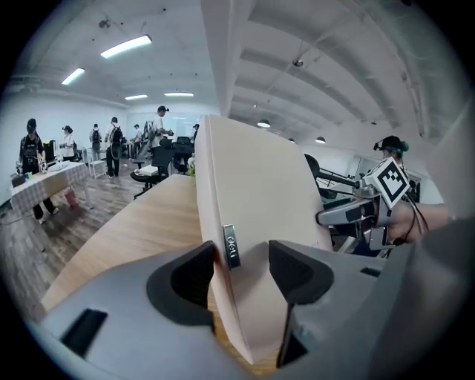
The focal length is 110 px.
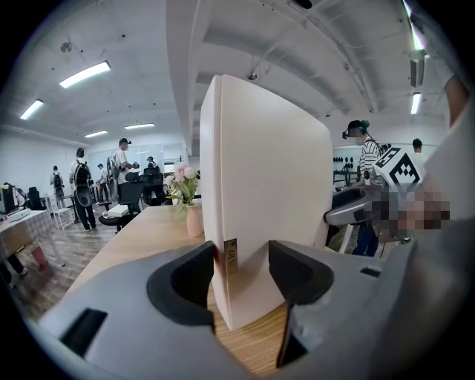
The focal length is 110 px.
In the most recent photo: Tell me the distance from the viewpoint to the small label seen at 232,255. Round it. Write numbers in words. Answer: eight centimetres
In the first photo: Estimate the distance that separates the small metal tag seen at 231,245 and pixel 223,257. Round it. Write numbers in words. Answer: one centimetre
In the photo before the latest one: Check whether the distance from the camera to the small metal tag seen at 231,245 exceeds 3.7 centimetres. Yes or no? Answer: yes
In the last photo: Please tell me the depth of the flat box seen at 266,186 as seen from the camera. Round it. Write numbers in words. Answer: ten centimetres
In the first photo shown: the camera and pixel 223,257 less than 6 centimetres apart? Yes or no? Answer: no
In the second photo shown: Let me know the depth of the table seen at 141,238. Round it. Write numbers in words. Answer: thirty-six centimetres
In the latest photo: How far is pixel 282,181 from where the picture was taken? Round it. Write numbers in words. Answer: ten centimetres
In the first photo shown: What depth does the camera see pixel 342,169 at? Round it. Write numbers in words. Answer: four hundred thirty centimetres
